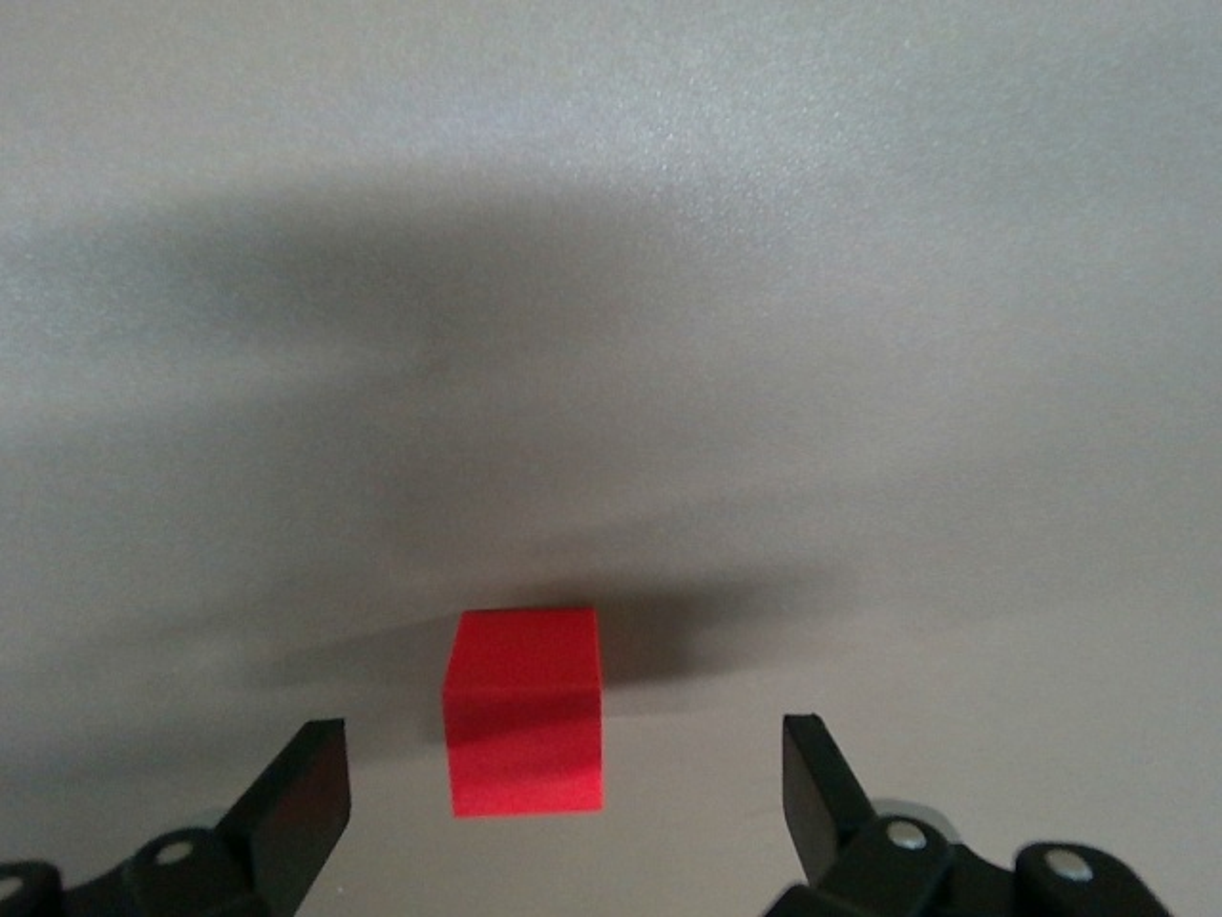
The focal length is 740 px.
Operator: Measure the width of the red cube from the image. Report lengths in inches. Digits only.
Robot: 1.4
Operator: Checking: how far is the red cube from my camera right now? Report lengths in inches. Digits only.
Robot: 6.4
